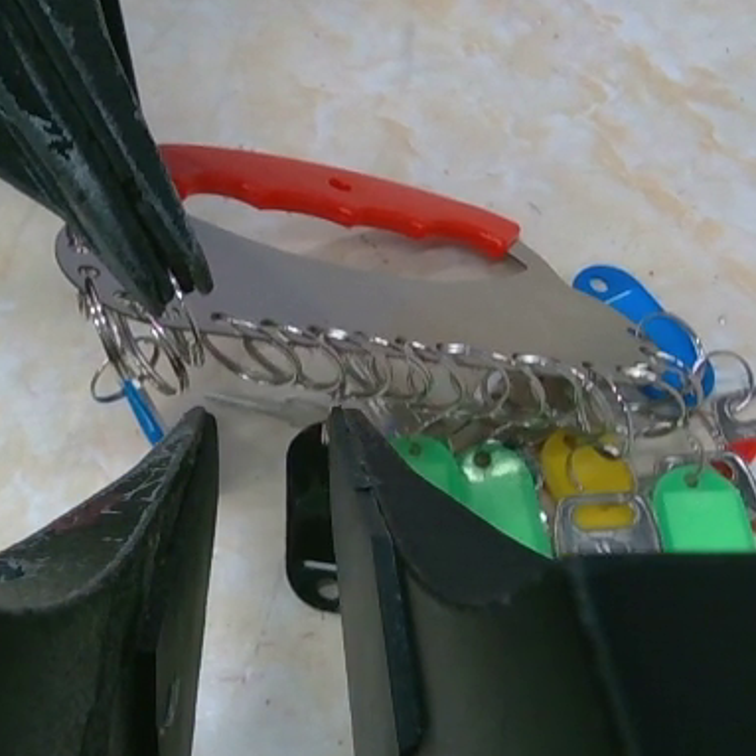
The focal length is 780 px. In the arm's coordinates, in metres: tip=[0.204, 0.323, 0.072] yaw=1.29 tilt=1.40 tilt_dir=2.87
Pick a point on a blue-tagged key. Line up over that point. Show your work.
Blue-tagged key: pixel (634, 304)
Where the gripper would land: (291, 513)
Error right in the picture ≈ 0.097 m
Error up in the picture ≈ 0.057 m
Picture right, in the arm's axes = (cos(yaw), sin(yaw)) = (cos(1.29), sin(1.29)) = (0.277, 0.961)
Picture up, in the arm's axes = (-sin(yaw), cos(yaw)) = (-0.961, 0.277)
Move = error right × picture right + error up × picture up = 0.097 × (0.277, 0.961) + 0.057 × (-0.961, 0.277) = (-0.028, 0.109) m
Target = tip + move = (0.204, 0.323) + (-0.028, 0.109) = (0.176, 0.432) m
Length of the move = √((-0.028)² + 0.109²) = 0.113 m
Lined up already (within 0.02 m)? 0.113 ≥ 0.02, so no
